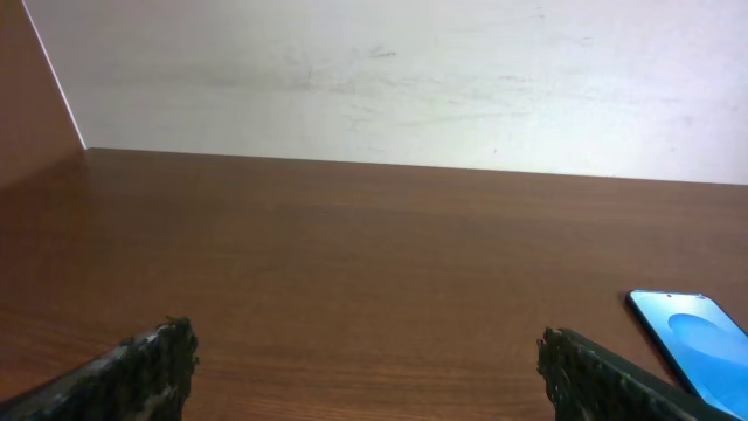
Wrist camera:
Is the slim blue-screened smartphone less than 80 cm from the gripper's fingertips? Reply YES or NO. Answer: YES
